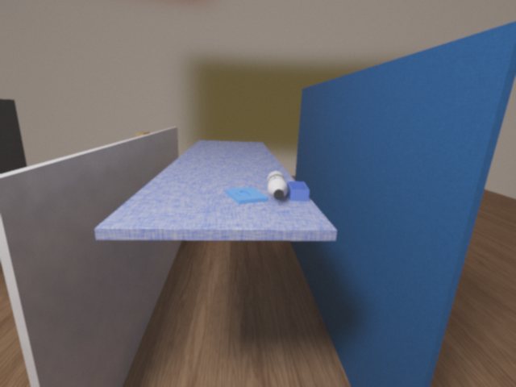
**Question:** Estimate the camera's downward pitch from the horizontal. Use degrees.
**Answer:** 16

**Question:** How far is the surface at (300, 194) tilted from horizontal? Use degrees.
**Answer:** 89

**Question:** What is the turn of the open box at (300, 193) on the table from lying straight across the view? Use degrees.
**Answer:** 90

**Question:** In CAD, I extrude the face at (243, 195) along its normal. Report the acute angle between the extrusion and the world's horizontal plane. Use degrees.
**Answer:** 86

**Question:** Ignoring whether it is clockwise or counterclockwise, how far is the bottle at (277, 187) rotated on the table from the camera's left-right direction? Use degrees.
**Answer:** 89

